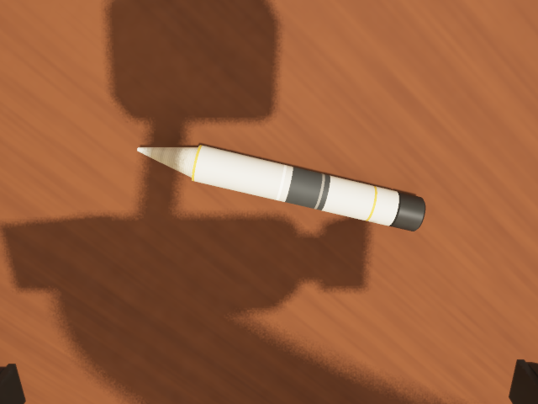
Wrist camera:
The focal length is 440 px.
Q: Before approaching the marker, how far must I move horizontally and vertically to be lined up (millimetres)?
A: right by 9 and up by 11
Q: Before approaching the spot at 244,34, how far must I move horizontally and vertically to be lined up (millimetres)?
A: left by 12 and up by 71
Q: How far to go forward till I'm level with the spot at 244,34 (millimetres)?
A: 117
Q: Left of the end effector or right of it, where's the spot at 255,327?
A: left
